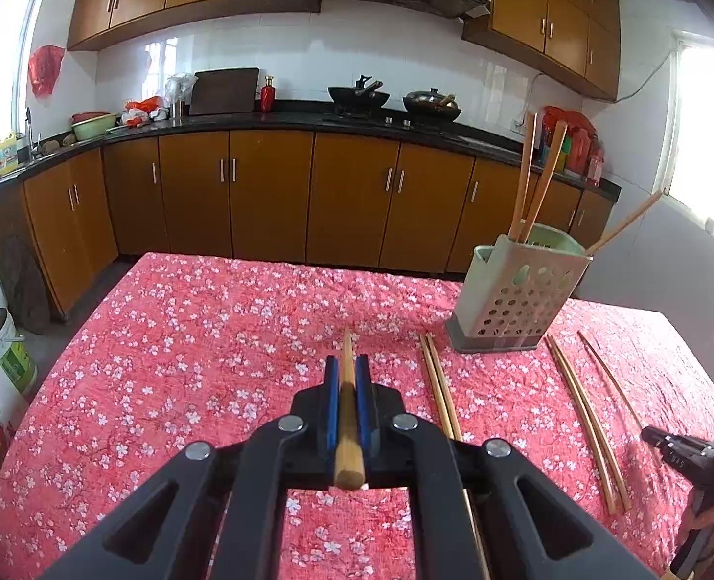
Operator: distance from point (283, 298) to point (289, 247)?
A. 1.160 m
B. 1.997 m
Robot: A. 1.160 m
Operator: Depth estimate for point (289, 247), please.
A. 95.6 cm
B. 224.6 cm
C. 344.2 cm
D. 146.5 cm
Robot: D. 146.5 cm
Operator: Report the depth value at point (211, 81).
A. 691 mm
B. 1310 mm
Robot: B. 1310 mm
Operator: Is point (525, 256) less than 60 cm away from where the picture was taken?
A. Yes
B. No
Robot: A. Yes
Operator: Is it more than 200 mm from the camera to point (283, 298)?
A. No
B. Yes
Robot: B. Yes
